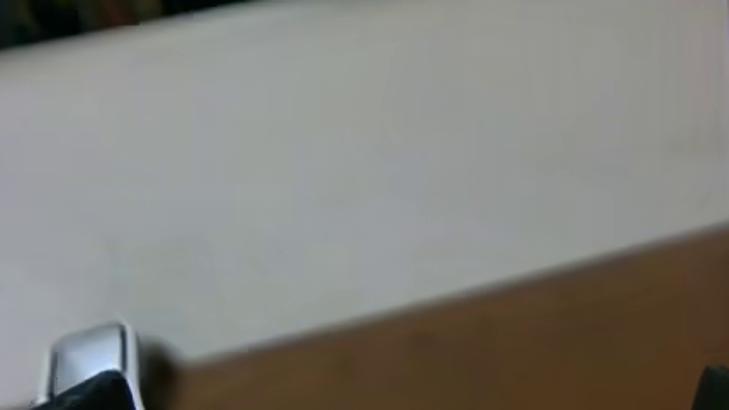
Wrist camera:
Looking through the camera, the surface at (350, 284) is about 671 mm away.
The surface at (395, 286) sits 677 mm from the camera.
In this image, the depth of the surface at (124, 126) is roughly 597 mm.
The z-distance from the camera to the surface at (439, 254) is 671 mm.
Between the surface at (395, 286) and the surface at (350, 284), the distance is 55 mm.
